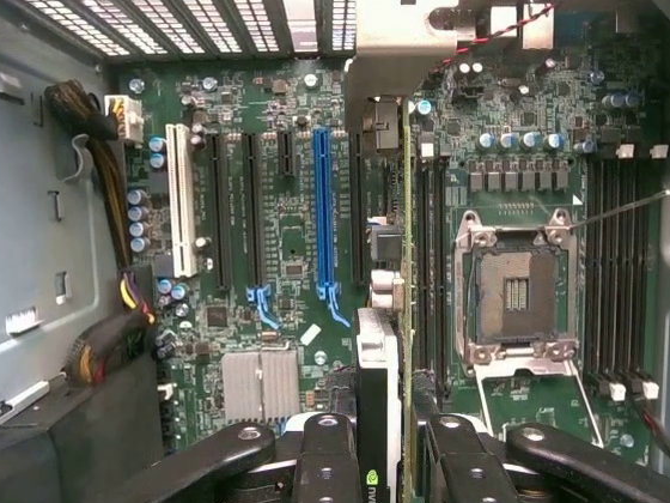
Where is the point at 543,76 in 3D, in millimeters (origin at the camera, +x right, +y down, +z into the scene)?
(125, -105, 274)

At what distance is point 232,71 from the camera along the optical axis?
27.4cm

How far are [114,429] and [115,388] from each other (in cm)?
1.8

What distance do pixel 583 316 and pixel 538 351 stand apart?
36mm

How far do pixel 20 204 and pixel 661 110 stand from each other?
34.6 cm

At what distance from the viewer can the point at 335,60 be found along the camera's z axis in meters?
0.274

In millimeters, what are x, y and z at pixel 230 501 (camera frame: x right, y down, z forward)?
(-21, 50, 95)

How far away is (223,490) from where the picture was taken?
9.4 centimetres

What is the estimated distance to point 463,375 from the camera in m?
0.292

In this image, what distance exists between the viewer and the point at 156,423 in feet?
0.871

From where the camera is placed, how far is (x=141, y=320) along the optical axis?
23.2 cm

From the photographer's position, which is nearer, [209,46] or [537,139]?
[209,46]

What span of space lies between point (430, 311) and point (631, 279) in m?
0.128

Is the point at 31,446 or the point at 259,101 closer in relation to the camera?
the point at 31,446

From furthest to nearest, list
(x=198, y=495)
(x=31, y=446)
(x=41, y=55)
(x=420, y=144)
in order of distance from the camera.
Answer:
(x=420, y=144) > (x=41, y=55) > (x=31, y=446) > (x=198, y=495)

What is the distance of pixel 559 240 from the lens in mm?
279

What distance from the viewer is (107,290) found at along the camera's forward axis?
269 millimetres

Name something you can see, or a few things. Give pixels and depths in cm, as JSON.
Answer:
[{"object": "motherboard", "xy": [280, 253], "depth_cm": 28.5}, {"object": "graphics card", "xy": [379, 359], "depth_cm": 12.8}, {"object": "vented wall", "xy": [208, 0], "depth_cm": 19.3}]
